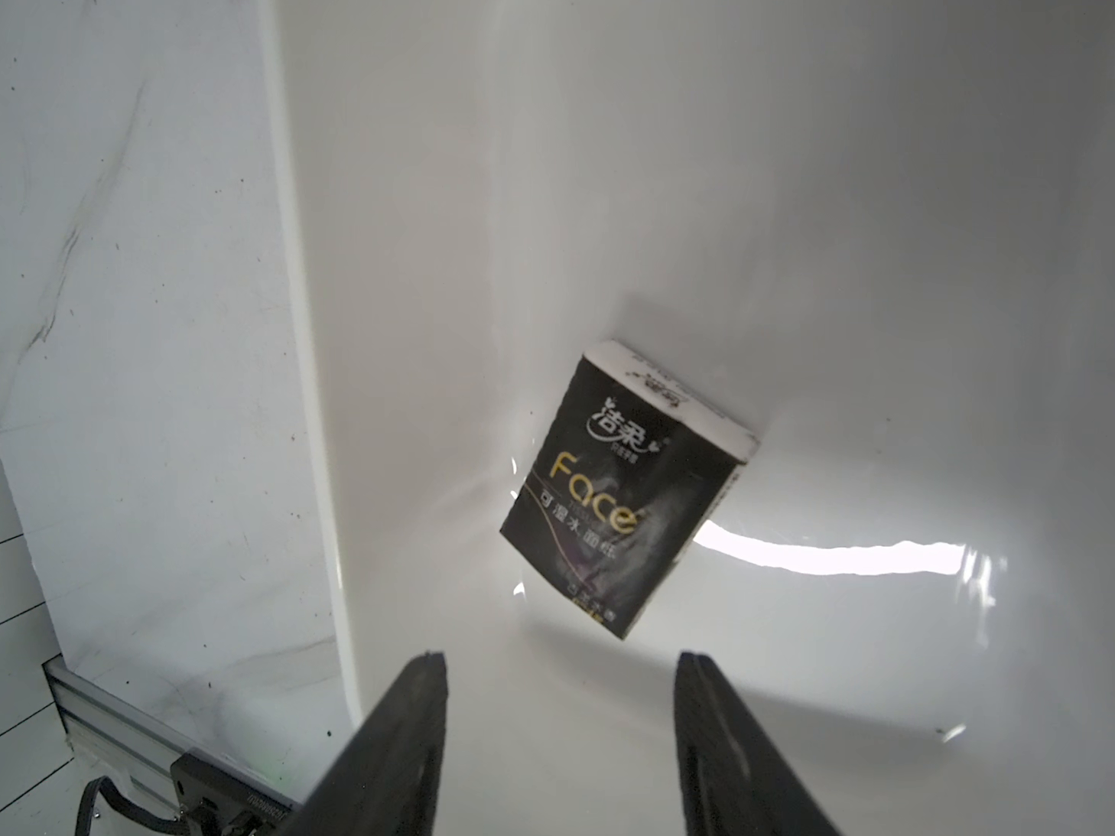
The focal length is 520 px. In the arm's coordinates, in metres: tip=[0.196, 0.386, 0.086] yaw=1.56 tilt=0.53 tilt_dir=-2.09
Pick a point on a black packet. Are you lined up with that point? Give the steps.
Black packet: at (638, 462)
Spot straight below the gripper: (642, 568)
Error right in the picture ≈ -0.002 m
Error up in the picture ≈ 0.027 m
Picture right, in the arm's axes = (cos(yaw), sin(yaw)) = (cos(1.56), sin(1.56)) = (0.011, 1.000)
Picture up, in the arm's axes = (-sin(yaw), cos(yaw)) = (-1.000, 0.011)
Move = error right * picture right + error up * picture up = -0.002 * (0.011, 1.000) + 0.027 * (-1.000, 0.011) = (-0.027, -0.002) m
Goal = tip + move = (0.196, 0.386) + (-0.027, -0.002) = (0.169, 0.384) m
Length of the move = sqrt((-0.027)^2 + (-0.002)^2) = 0.027 m
Lined up (within 0.02 m)? 0.027 >= 0.02, so no
